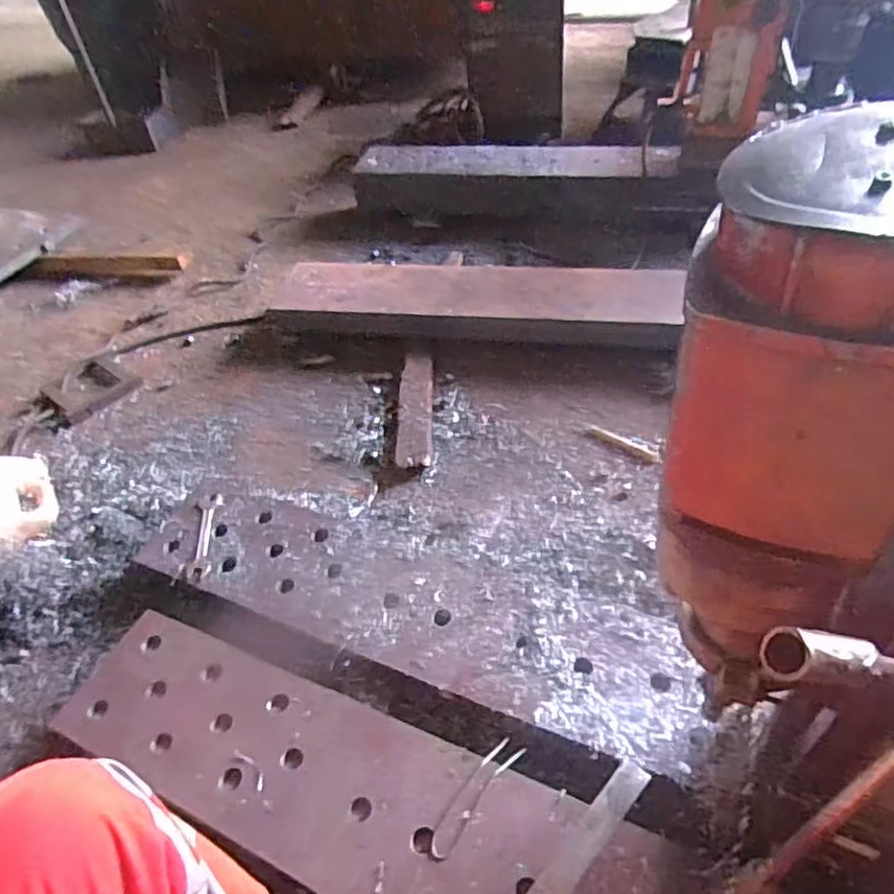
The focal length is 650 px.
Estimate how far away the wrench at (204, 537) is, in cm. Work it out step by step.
Opposite edges: (214, 493), (193, 583)
Real size across the line of sight ≈ 14.8 cm
Size in the image = sqrt((214 - 193)^2 + (583 - 493)^2) = 92 px
Distance = focal length * real size / size in the image = 650 * 14.8 / 92 = 104.6 cm
